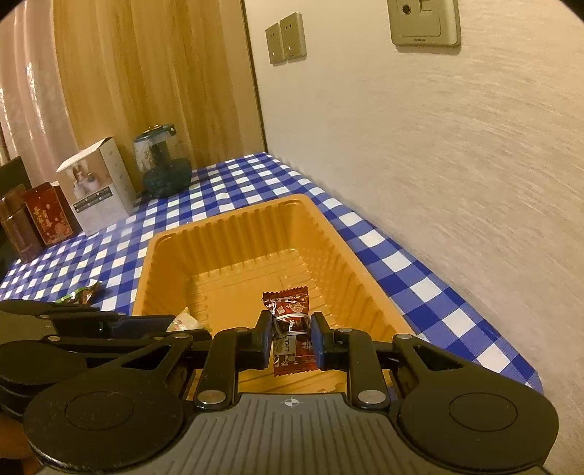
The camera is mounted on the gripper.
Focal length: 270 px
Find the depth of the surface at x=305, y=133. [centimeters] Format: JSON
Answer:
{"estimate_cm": 49.1}
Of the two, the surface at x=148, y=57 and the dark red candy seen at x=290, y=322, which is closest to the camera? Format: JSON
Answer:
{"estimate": "dark red candy seen at x=290, y=322"}
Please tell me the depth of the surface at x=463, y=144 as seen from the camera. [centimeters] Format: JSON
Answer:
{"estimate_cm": 19.4}
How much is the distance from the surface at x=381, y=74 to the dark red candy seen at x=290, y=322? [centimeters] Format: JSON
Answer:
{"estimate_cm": 28.1}
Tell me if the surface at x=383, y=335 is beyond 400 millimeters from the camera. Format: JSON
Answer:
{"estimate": false}
